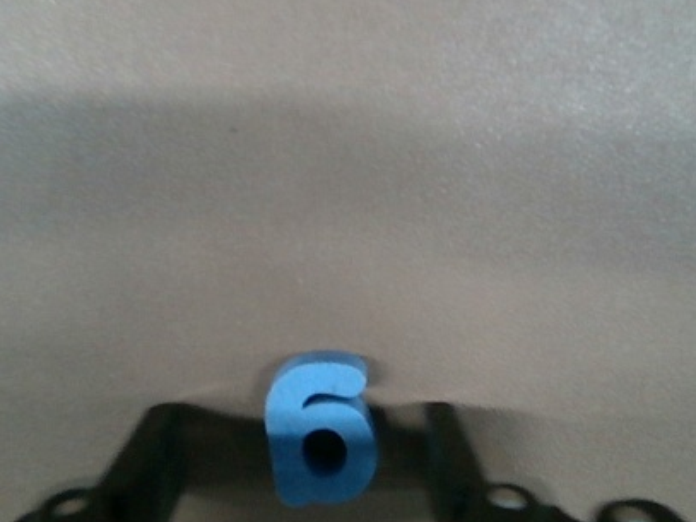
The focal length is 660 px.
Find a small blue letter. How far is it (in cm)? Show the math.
Location: (320, 433)
Endpoints: (310, 354), (329, 501)
Size in the image = sqrt((329 - 310)**2 + (501 - 354)**2) = 148 px
Real size ~ 3.3 cm
Depth = focal length * real size / size in the image = 660 * 3.3 / 148 = 14.7 cm
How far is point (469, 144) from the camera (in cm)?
14.5
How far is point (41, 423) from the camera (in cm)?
15.4
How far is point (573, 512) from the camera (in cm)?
15.4
